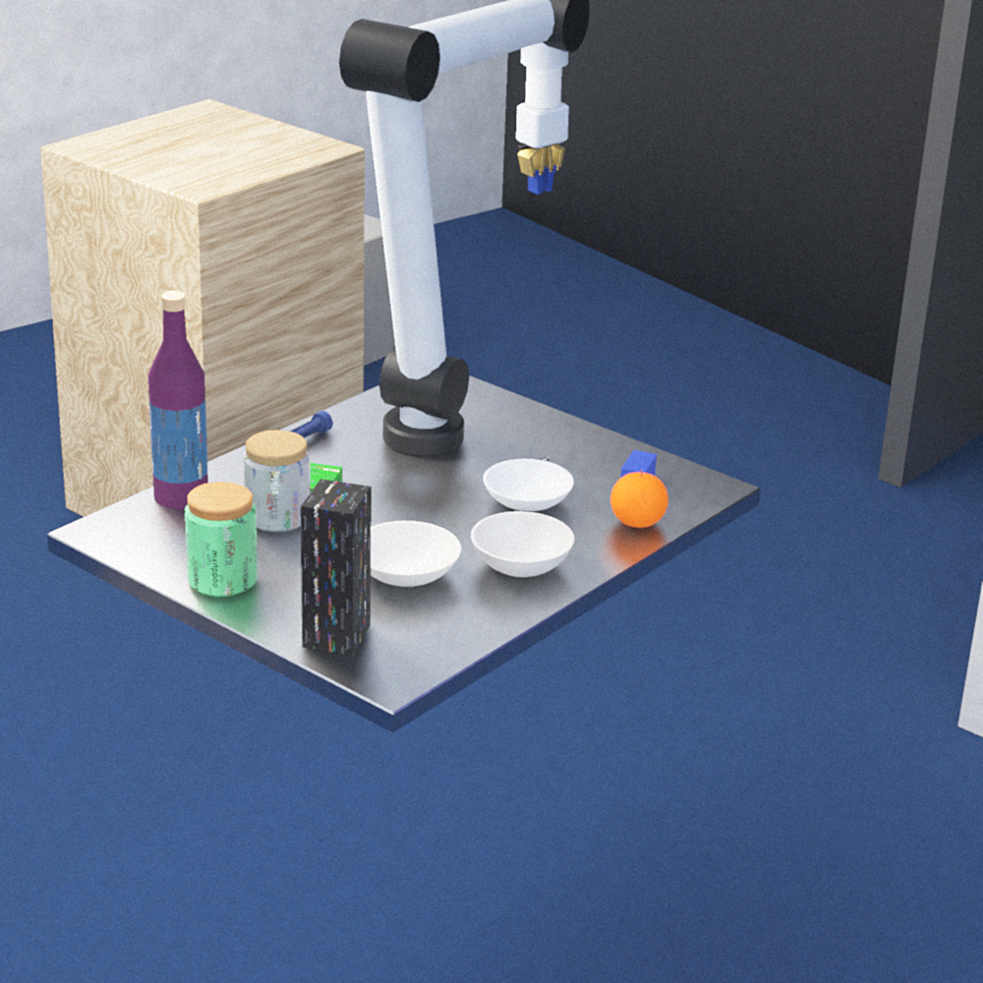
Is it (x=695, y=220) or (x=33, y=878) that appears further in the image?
(x=695, y=220)

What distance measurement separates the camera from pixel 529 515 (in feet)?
9.032

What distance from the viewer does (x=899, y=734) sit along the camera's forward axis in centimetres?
388.2

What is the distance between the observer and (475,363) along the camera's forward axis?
17.433ft

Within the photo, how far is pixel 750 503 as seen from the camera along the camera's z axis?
9.607 ft

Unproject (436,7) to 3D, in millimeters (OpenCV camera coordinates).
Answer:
(-157, -1390, 5888)

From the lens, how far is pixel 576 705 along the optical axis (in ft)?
12.899

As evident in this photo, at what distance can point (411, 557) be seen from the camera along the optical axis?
2715mm

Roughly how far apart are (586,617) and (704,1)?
2.005 meters

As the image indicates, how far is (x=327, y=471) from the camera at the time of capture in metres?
2.876

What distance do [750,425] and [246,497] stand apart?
2637 millimetres

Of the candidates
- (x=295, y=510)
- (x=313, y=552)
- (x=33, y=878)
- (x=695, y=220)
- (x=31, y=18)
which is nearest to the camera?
(x=313, y=552)

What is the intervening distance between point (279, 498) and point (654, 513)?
506mm

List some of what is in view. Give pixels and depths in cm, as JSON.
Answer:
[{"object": "bowl", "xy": [411, 552], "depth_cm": 272.0}]

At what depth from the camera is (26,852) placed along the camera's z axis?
347.8 centimetres

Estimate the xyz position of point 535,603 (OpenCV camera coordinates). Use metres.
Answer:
(0.056, 0.143, 2.632)

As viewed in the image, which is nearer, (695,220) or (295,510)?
(295,510)

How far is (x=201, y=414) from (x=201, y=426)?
0.69 inches
